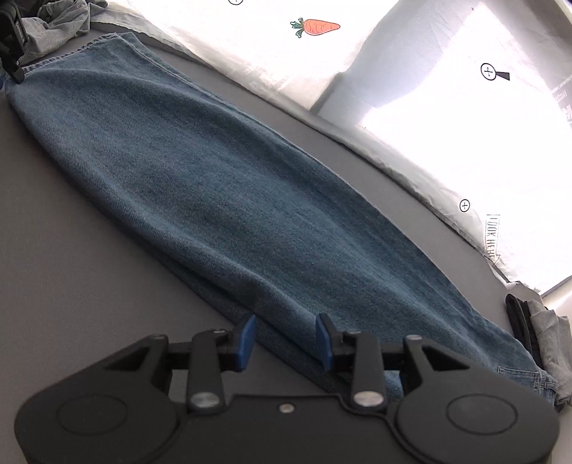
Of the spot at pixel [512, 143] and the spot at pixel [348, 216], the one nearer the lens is the spot at pixel [348, 216].
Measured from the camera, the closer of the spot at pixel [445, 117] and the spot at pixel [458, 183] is the spot at pixel [445, 117].
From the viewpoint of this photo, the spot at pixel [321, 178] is 296 mm away.
